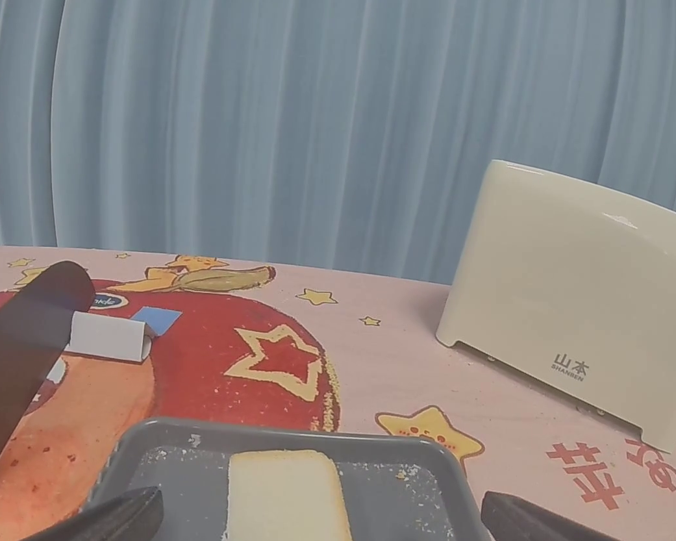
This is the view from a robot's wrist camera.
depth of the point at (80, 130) approximately 76.7 centimeters
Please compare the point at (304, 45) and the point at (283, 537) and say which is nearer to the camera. the point at (283, 537)
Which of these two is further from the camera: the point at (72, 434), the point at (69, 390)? the point at (69, 390)
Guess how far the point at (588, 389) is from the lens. approximately 20.5 centimeters
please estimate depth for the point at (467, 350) approximately 27.9 centimeters
